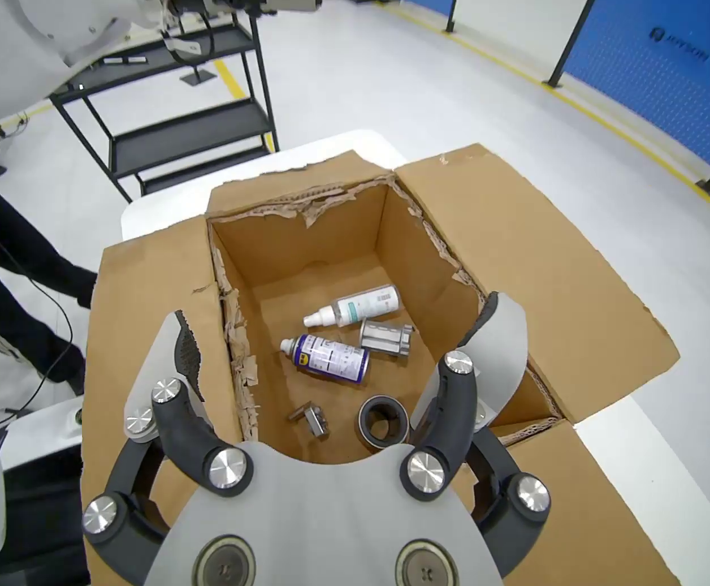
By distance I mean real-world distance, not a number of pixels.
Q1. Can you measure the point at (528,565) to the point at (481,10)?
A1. about 3993 mm

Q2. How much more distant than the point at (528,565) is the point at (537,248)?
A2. about 108 mm

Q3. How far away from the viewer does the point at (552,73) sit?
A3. about 2384 mm

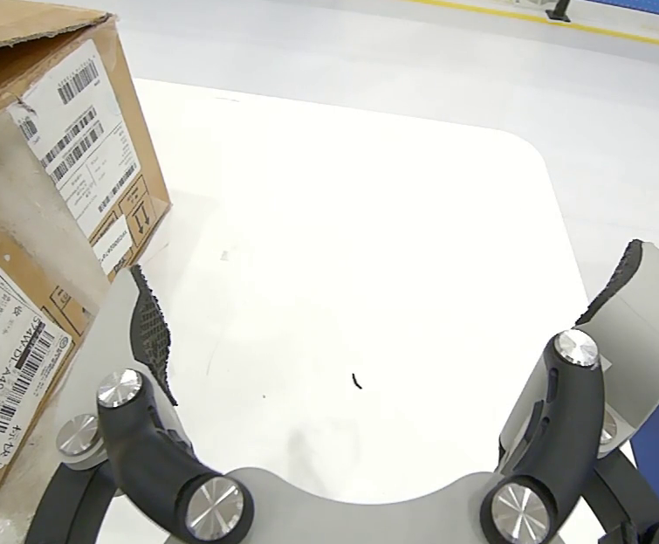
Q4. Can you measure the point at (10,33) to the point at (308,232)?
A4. about 222 mm

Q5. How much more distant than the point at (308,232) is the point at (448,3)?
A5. about 2042 mm

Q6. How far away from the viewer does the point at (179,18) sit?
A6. about 2097 mm

